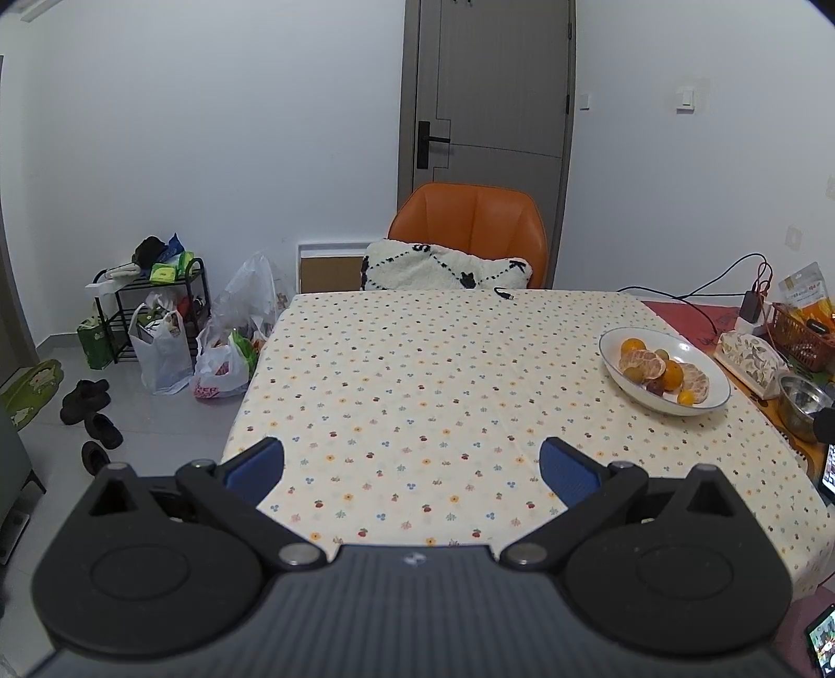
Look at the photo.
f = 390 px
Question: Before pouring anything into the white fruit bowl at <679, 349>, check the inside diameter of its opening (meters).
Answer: 0.191 metres.

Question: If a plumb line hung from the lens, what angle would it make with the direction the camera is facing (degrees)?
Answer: 62°.

